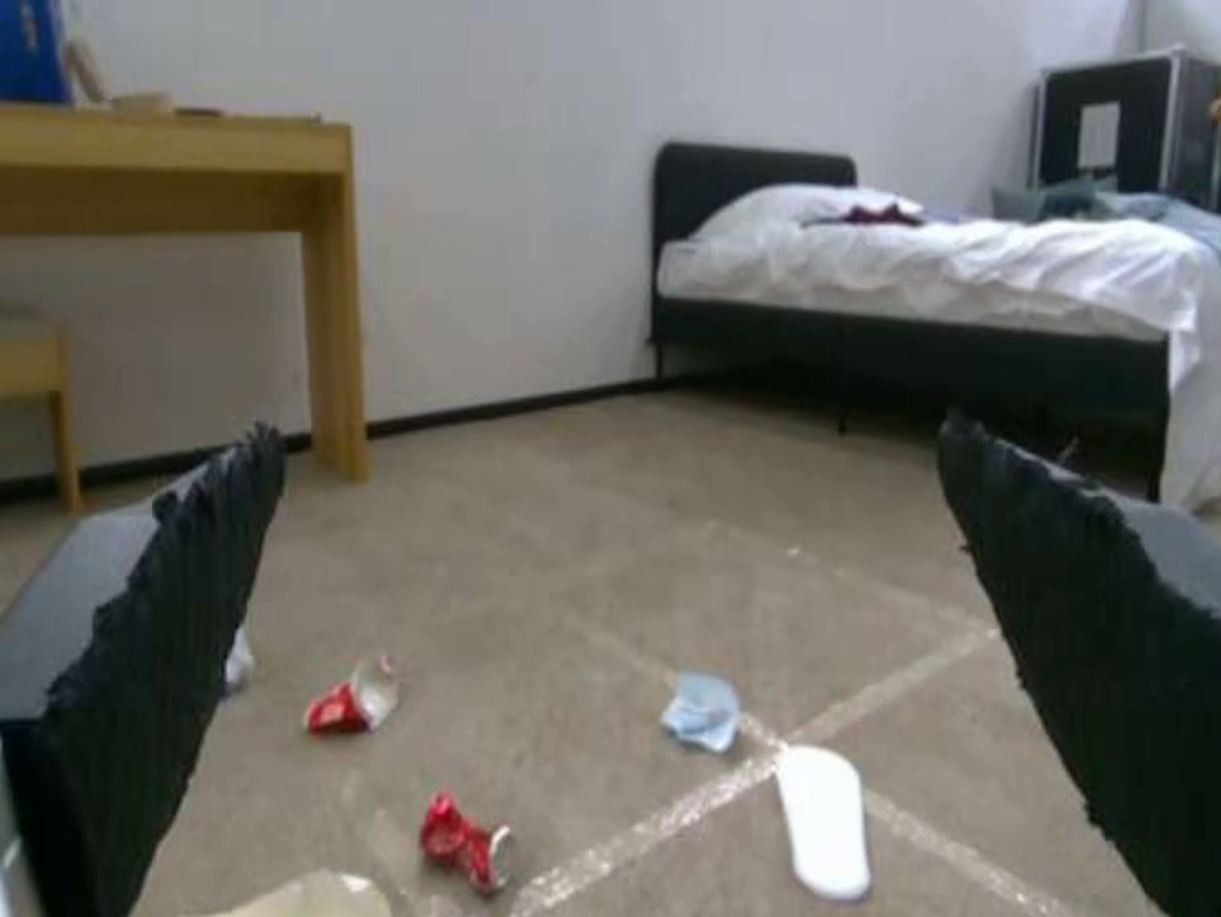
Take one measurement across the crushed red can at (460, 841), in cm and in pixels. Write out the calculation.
True size ≈ 11.0 cm
Edge pixels: (424, 821), (508, 868)
Size in the image = √((508 - 424)² + (868 - 821)²) = 96 px
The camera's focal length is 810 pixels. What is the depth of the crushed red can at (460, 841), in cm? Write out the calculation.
Distance = focal length · true size / size in the image = 810 · 11.0 / 96 = 92.8 cm
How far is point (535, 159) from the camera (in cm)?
320.9
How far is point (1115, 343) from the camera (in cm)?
222.4
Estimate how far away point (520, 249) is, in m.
3.209
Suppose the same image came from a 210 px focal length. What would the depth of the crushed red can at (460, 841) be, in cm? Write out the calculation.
Distance = focal length · true size / size in the image = 210 · 11.0 / 96 = 24.1 cm
